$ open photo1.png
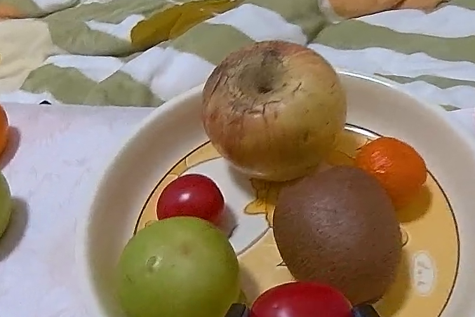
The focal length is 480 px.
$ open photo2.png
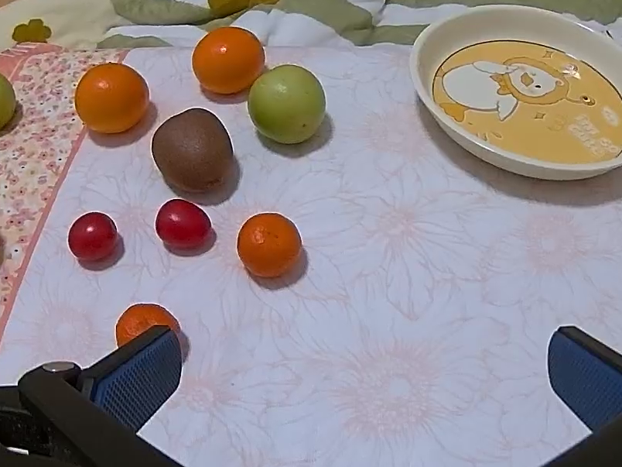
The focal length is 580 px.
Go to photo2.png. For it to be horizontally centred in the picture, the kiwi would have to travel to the right.
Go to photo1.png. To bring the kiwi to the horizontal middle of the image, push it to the left.
